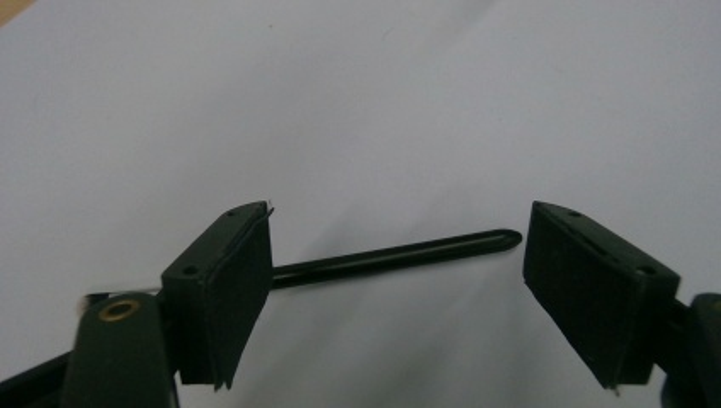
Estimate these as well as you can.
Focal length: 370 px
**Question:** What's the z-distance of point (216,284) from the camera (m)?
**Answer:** Roughly 0.067 metres.

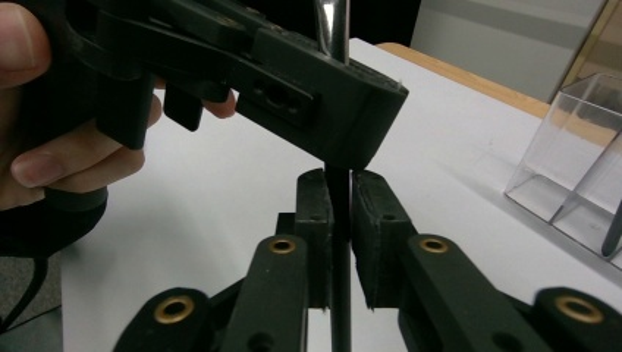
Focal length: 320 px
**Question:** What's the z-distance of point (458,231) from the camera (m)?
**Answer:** Roughly 0.254 metres.

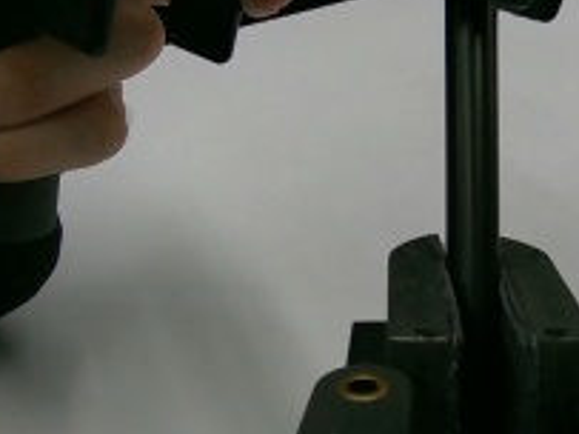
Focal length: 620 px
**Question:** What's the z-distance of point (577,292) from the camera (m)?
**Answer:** Roughly 0.238 metres.

